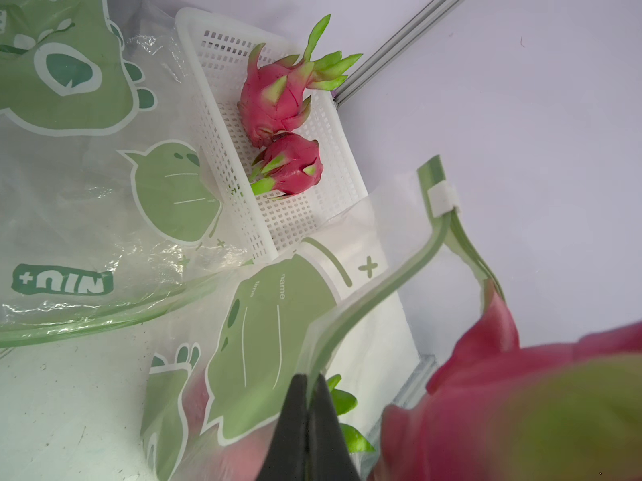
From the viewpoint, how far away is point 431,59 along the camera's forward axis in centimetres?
63.1

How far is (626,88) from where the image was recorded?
460 millimetres

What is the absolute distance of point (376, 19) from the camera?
58.4 cm

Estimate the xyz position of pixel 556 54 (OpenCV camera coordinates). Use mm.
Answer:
(427, -317, 504)

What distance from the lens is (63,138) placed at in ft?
0.672

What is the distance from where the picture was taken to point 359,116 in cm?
77.0

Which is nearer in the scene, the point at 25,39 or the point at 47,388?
the point at 25,39

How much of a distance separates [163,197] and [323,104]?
0.355m

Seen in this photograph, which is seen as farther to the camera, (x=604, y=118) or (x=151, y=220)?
(x=604, y=118)

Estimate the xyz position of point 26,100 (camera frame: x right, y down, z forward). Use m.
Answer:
(-0.225, -0.100, 0.196)

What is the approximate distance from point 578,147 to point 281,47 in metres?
0.553

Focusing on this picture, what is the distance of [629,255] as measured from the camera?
48.9 cm

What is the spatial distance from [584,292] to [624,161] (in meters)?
0.226

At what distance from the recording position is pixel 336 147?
20.15 inches

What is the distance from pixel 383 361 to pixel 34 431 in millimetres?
534

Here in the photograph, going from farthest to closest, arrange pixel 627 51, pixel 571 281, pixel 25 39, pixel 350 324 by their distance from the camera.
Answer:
pixel 571 281 → pixel 627 51 → pixel 25 39 → pixel 350 324

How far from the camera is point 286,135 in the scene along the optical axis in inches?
16.88

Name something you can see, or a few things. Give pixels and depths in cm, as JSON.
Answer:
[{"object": "white perforated basket", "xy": [222, 138], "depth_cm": 30.7}]
